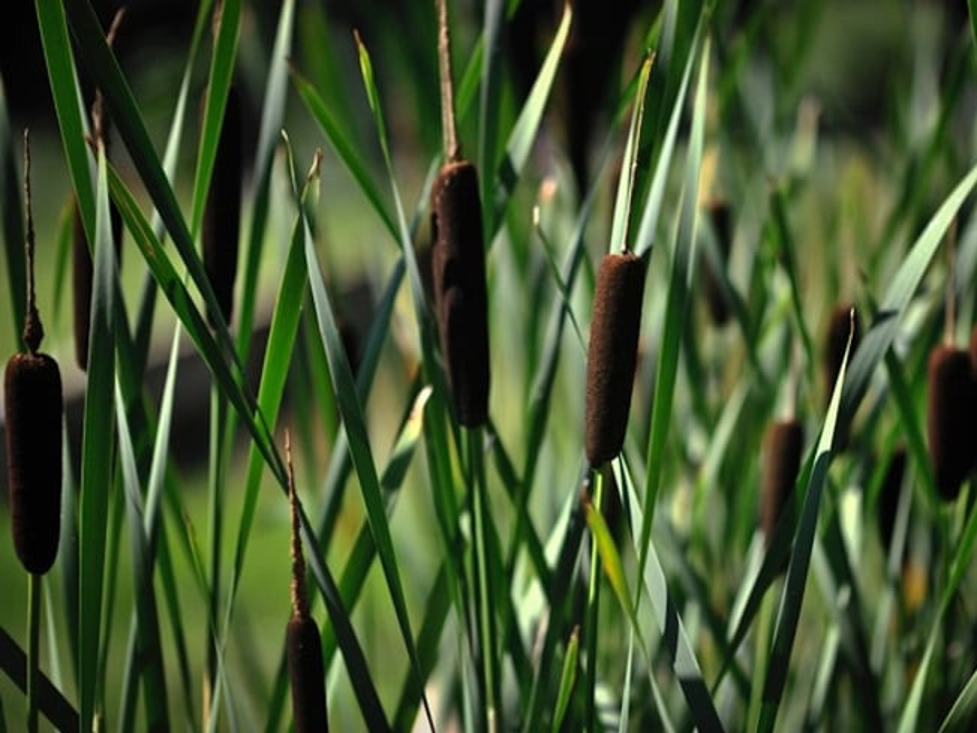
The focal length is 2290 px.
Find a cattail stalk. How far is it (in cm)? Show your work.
Location: (613, 354)
Endpoints: (598, 466), (624, 252)
Size in pixels = √((624 - 598)² + (466 - 252)²) = 216 px
Actual size ≈ 13.5 cm
Depth = focal length × actual size / size in pixels = 2290 × 13.5 / 216 = 143.1 cm
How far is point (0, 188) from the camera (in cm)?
160.1
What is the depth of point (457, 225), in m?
1.487
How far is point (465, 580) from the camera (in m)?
1.647
